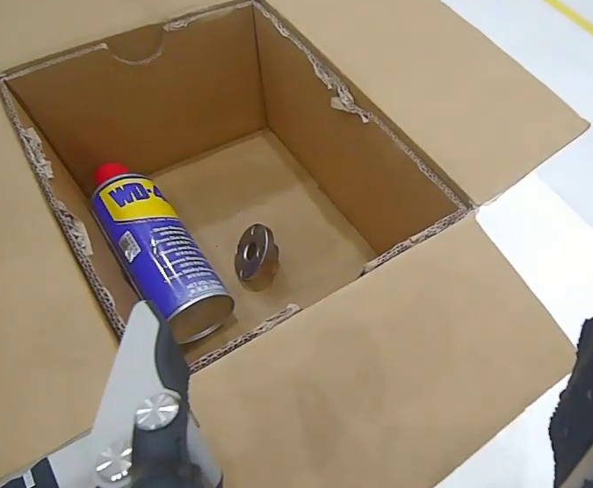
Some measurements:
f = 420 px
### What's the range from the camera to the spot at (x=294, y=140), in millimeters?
500 millimeters

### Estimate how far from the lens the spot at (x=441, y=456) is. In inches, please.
8.2 inches

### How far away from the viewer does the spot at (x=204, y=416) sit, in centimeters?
22.2 centimeters

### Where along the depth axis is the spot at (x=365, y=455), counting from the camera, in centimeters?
20.9 centimeters

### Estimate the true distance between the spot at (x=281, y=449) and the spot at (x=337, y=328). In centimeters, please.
7.1 centimeters

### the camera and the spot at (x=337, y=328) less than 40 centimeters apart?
Yes

